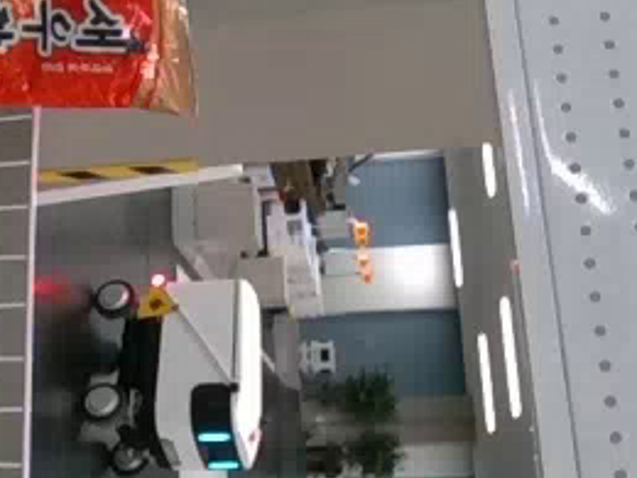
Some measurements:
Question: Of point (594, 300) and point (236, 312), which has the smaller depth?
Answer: point (594, 300)

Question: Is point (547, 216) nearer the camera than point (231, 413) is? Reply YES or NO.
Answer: YES

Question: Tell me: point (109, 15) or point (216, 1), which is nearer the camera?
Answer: point (109, 15)

